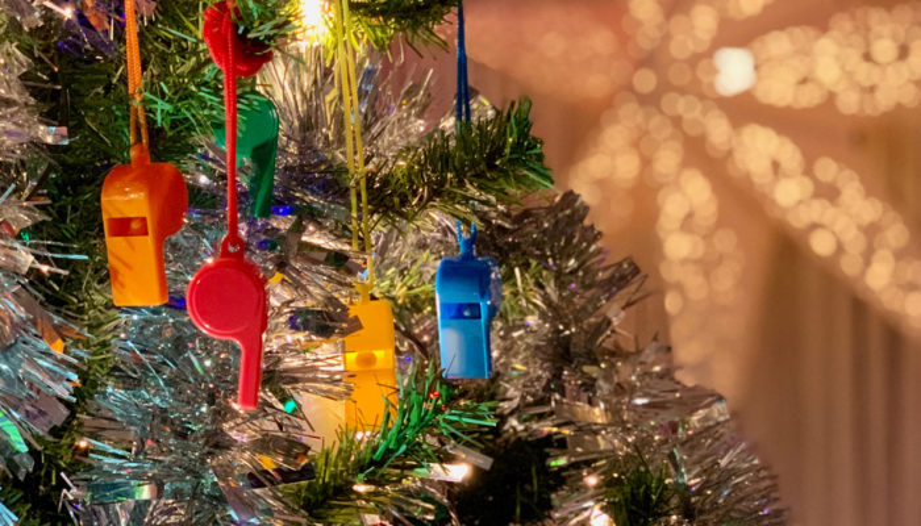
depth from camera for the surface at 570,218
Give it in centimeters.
65.5 centimeters.

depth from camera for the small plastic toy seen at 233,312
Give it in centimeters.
40.3 centimeters.

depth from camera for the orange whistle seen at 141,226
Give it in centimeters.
41.5 centimeters.

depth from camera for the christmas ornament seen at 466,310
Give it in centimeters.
50.5 centimeters.

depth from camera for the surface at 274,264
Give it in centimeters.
44.9 centimeters.

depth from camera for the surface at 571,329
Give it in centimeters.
63.4 centimeters.

